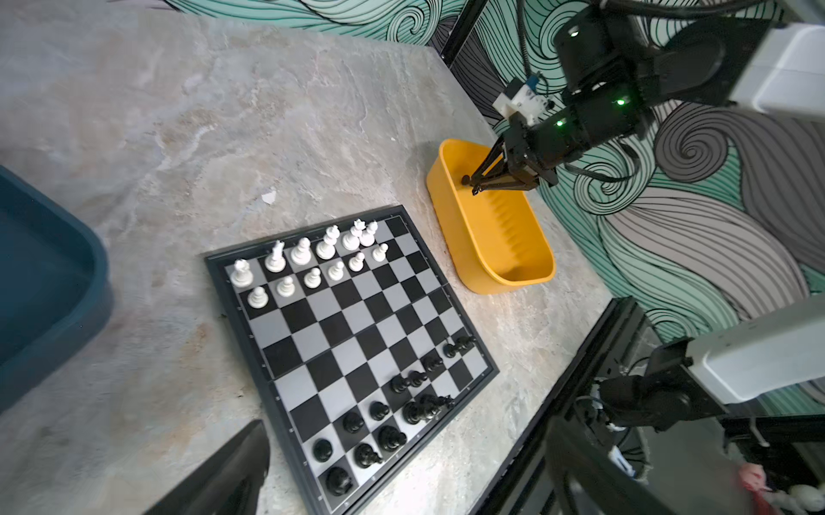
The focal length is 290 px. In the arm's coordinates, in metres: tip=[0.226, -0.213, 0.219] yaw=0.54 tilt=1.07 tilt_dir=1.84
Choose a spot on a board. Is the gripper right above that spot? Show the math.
Board: pixel (331, 340)
Going straight down, the gripper lands at: (301, 443)
Gap right in the image ≈ 0.013 m
Gap up in the image ≈ 0.084 m
Image right, in the arm's axes = (cos(yaw), sin(yaw)) = (cos(0.54), sin(0.54)) = (0.858, 0.514)
Image up, in the arm's axes = (-sin(yaw), cos(yaw)) = (-0.514, 0.858)
Move = gap right · image right + gap up · image up = 0.013 · (0.858, 0.514) + 0.084 · (-0.514, 0.858) = (-0.032, 0.079) m
New position = tip + move = (0.226, -0.213) + (-0.032, 0.079) = (0.194, -0.134) m
Length of the move = √((-0.032)² + 0.079²) = 0.085 m
Lined up (within 0.02 m)? 0.085 ≥ 0.02, so no
